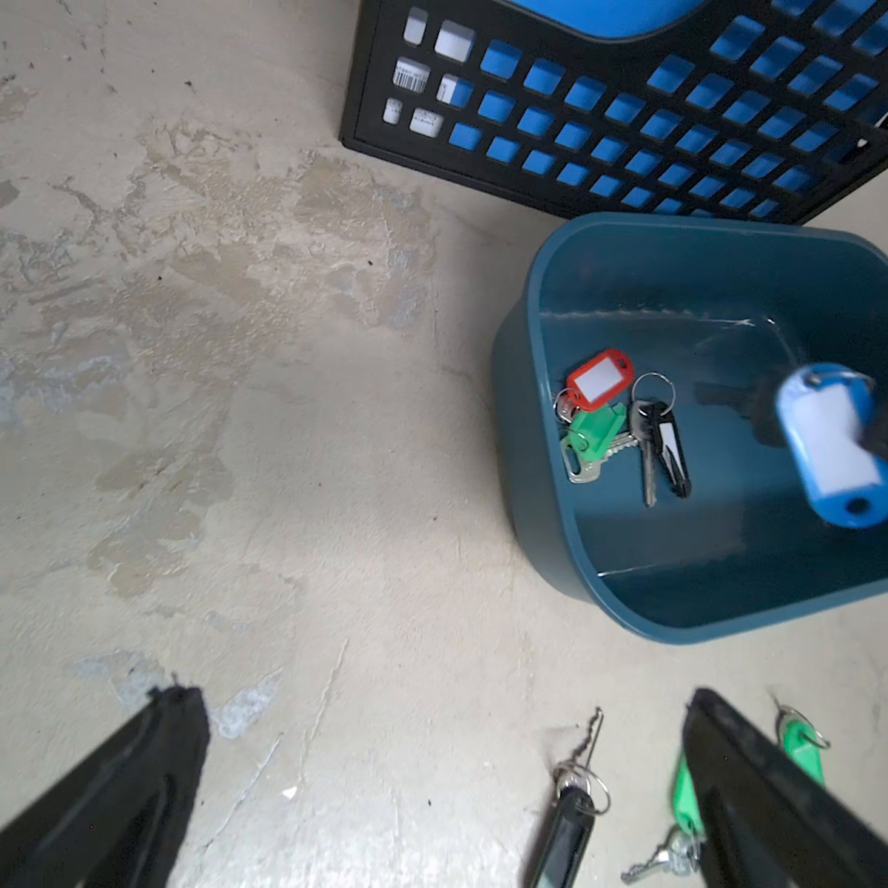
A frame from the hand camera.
Q1. Pushing the red tag at pixel 596,383 rightward: does that bring it nearer the image centre?
A1. no

Q2. Tapping the black-rimmed plastic key tag at pixel 666,445 on its right edge sends it which way, away from the centre or toward the centre of the image?
A2. toward the centre

